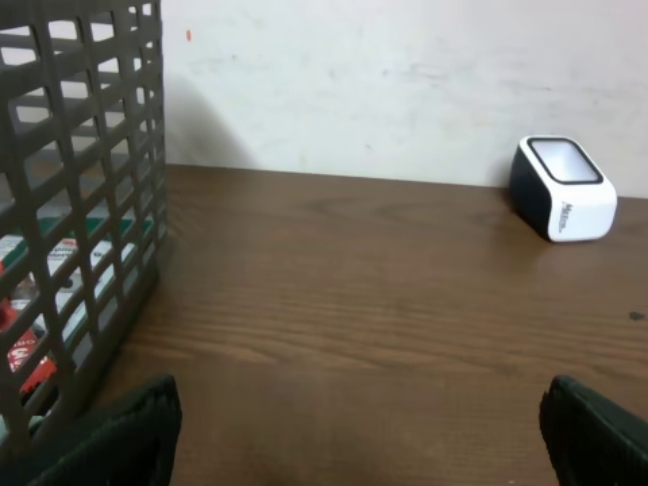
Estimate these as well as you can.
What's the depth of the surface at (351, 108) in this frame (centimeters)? 57.0 centimeters
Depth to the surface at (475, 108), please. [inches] 21.8 inches
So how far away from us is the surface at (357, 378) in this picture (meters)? 0.310 meters
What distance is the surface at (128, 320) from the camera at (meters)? 0.346 meters
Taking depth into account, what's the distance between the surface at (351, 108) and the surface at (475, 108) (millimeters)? 161 millimeters
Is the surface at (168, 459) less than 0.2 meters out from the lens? yes
